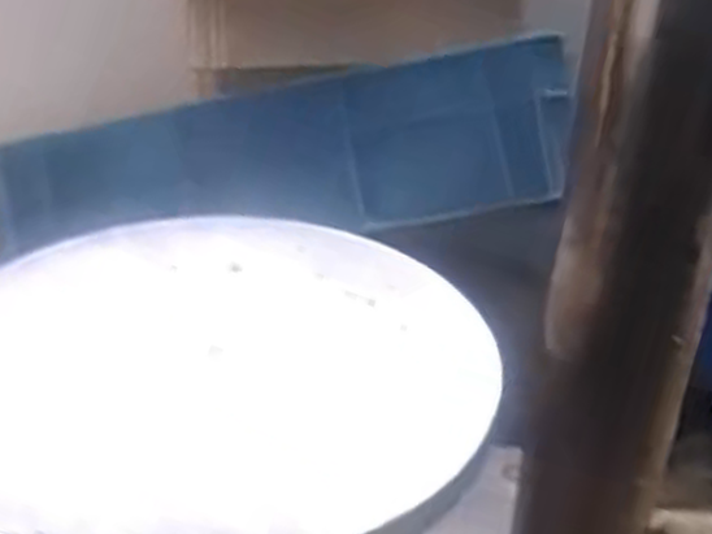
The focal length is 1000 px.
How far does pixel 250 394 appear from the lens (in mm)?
426

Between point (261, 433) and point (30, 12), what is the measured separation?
0.753 meters

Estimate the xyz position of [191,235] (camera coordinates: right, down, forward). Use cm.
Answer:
(-8.9, -1.7, 53.9)

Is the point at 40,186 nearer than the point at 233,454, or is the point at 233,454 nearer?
the point at 233,454

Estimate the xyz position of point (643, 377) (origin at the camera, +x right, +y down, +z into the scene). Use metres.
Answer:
(0.120, 0.046, 0.423)

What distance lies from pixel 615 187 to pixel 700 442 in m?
0.579

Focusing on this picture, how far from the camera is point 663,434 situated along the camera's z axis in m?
0.444

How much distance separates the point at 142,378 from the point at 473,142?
330 mm

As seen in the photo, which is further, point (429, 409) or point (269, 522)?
point (429, 409)

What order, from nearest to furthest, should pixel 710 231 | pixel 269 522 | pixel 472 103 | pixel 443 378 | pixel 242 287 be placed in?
1. pixel 269 522
2. pixel 710 231
3. pixel 443 378
4. pixel 242 287
5. pixel 472 103

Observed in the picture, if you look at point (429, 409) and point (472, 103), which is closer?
point (429, 409)

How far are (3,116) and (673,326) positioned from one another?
32.80 inches

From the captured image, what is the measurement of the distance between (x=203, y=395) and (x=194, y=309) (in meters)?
0.066

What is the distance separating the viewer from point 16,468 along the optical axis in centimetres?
36.8

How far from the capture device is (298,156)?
69.0 cm

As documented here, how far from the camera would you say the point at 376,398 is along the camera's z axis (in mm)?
426

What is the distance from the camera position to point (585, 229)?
0.400 metres

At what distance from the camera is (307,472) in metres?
0.382

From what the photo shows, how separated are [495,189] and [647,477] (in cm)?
27.4

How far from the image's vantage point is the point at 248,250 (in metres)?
0.531

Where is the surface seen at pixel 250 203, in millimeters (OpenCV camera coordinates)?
(-74, -45, 704)

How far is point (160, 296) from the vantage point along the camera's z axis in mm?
484

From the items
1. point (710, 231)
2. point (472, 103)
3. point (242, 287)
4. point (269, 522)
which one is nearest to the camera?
point (269, 522)
